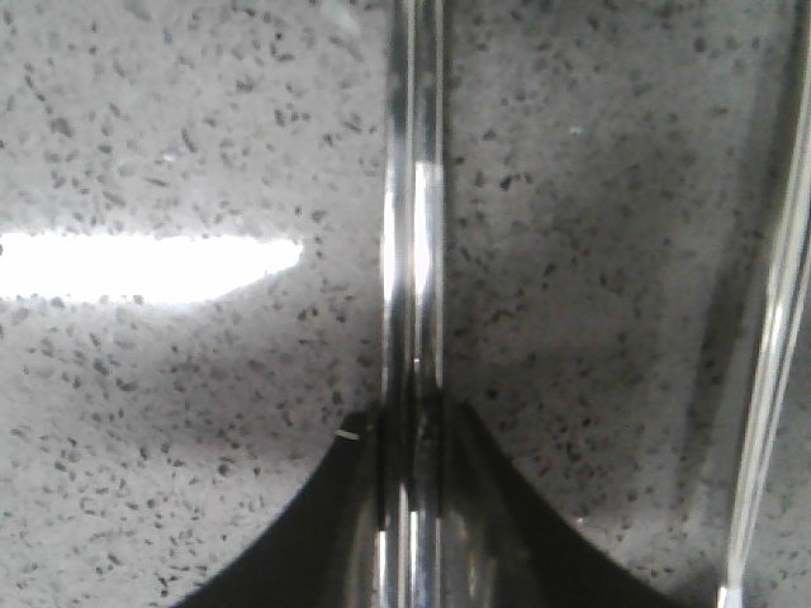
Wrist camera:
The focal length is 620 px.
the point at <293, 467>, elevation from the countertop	0.0 cm
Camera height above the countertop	11.2 cm
